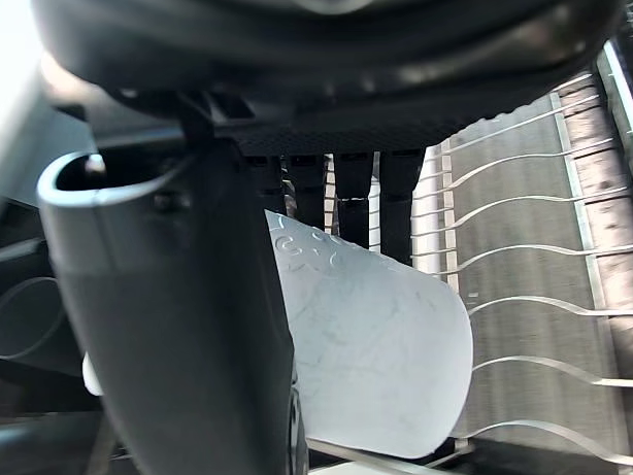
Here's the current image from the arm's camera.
How far does the camera sit from the cup at 373,352?
Answer: roughly 3.6 in
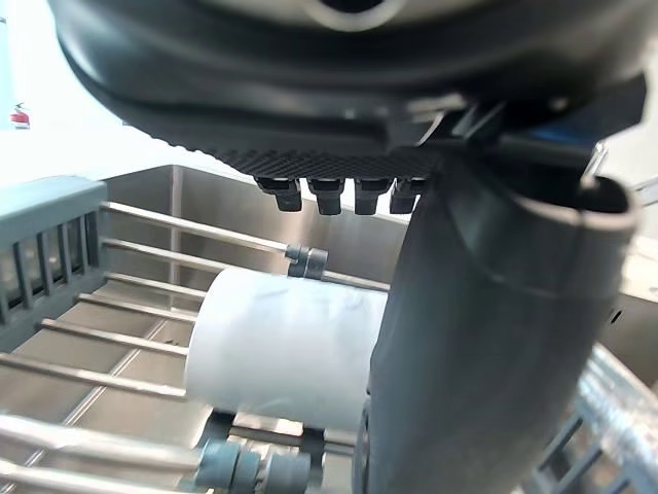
How far does the camera sit from the surface at 588,452?
Answer: roughly 6.6 in
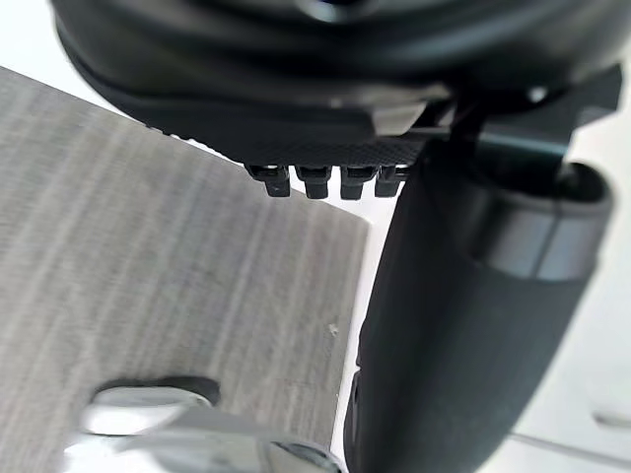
How far does the camera sit from the floor at 148,246?
Answer: roughly 21.4 in
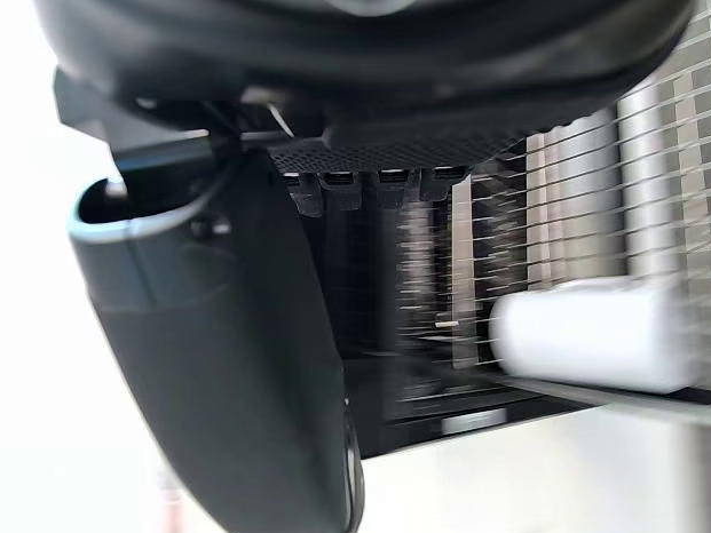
How far does the camera sit from the surface at 645,329?
Answer: roughly 10.2 in
